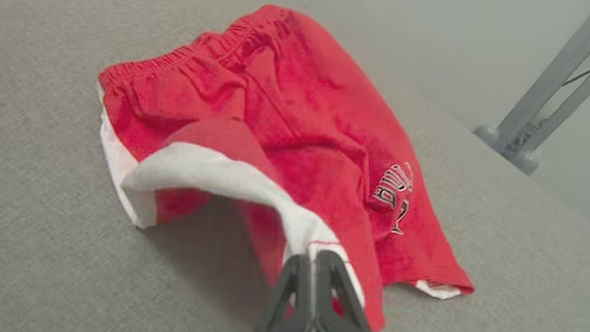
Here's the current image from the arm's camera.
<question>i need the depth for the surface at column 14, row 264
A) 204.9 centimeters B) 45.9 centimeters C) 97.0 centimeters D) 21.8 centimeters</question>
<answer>D) 21.8 centimeters</answer>
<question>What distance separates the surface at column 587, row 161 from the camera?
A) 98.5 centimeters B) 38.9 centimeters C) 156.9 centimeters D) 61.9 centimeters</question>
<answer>D) 61.9 centimeters</answer>
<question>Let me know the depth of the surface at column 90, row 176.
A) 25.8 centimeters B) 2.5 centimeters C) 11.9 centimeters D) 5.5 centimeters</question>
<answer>A) 25.8 centimeters</answer>
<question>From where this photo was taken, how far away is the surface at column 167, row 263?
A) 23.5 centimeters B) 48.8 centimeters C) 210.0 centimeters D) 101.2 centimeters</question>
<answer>A) 23.5 centimeters</answer>
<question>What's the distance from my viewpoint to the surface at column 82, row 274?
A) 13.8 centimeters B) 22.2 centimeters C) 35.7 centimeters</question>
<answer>B) 22.2 centimeters</answer>
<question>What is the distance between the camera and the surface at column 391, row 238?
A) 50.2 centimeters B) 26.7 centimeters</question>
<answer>B) 26.7 centimeters</answer>
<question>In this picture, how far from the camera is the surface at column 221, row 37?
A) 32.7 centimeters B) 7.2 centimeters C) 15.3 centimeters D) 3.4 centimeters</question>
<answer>A) 32.7 centimeters</answer>
